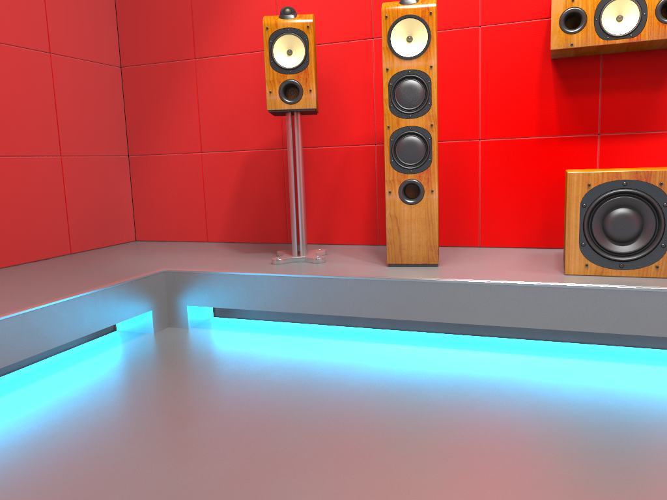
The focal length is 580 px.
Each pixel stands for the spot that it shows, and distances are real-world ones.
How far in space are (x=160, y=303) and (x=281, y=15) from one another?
128 centimetres

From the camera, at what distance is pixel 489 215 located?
8.83 ft

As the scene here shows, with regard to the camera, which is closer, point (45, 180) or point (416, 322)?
point (416, 322)

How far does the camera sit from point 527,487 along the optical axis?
1181 mm

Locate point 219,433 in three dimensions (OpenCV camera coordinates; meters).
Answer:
(-0.29, 0.47, 1.46)

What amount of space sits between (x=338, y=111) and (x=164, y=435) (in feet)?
6.18

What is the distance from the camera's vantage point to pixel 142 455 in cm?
137

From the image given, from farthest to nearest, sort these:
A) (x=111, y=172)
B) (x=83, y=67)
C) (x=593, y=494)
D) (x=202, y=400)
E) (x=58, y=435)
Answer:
(x=111, y=172) → (x=83, y=67) → (x=202, y=400) → (x=58, y=435) → (x=593, y=494)

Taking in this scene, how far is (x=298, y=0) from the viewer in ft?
9.39

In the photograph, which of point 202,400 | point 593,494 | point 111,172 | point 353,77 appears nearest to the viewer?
point 593,494

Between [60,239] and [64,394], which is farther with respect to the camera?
[60,239]

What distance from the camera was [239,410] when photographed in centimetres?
160

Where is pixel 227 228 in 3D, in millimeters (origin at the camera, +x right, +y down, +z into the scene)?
(-591, -118, 3208)

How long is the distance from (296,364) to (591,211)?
113 cm

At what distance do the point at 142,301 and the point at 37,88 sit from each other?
4.16 ft

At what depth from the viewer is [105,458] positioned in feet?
4.47

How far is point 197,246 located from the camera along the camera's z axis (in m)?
3.12

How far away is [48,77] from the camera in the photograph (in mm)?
2829

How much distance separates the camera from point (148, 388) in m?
1.79

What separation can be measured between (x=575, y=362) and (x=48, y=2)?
2.85 m

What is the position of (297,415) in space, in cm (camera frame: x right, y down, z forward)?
(-10, 45, 156)

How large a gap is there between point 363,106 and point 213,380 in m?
1.59

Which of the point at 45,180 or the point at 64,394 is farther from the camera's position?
the point at 45,180
